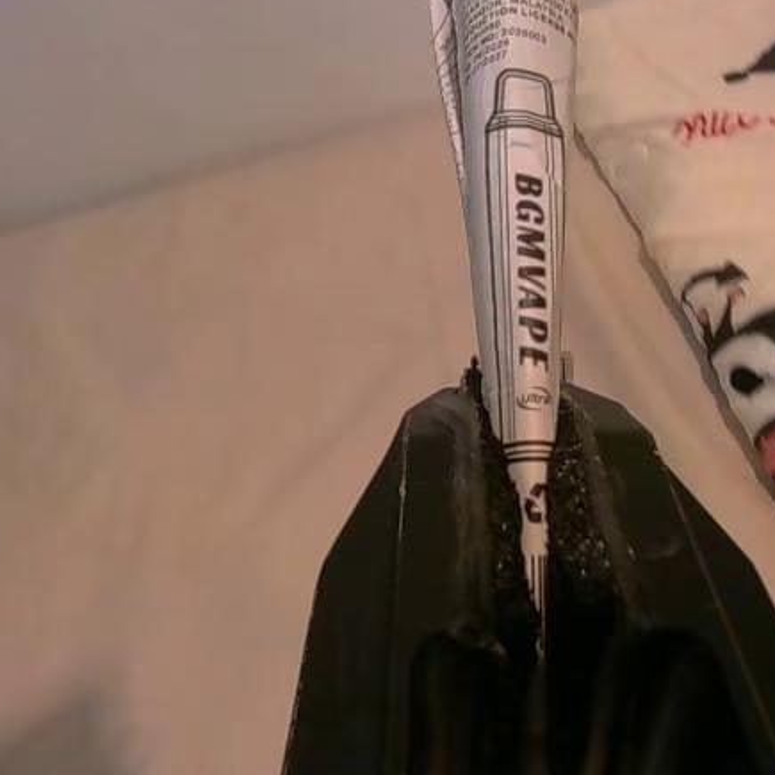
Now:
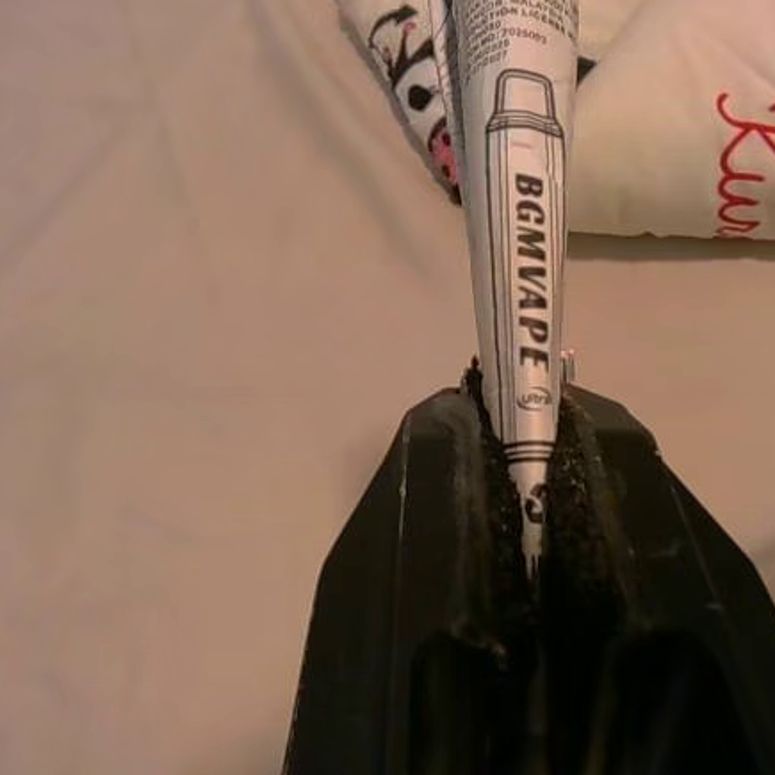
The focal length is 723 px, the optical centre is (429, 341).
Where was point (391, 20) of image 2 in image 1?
[711, 278]
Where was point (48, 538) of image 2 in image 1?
out of view
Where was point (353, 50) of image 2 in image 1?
[655, 291]
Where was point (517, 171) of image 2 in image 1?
moved
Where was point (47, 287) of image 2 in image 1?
[309, 535]
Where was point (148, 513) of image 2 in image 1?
out of view
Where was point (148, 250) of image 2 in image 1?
hidden
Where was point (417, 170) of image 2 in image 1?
[736, 464]
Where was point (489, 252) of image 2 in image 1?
moved
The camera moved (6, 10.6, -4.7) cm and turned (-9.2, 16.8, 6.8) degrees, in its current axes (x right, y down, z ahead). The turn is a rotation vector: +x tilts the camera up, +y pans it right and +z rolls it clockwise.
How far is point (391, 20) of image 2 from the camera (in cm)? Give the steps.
Same point in image 1: (711, 278)
Lens distortion: small
Without the rotation = (711, 278) rotated by (9.2, -16.8, -6.8) degrees = (475, 146)
Shift in y = 146 - 20 = 126 px
Pixels from centre = 146 - 341 = -195 px
Depth = (focal length * move down - pixels from centre * move ahead) / shift = (723 * 10.6 - (-195) * (-4.7)) / 126 = (7663.8 - 916.5) / 126 = 6747.3 / 126 = 53.6 cm
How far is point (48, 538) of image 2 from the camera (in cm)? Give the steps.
Same point in image 1: out of view, so can't triangulate
Depth ~ 39.3 cm
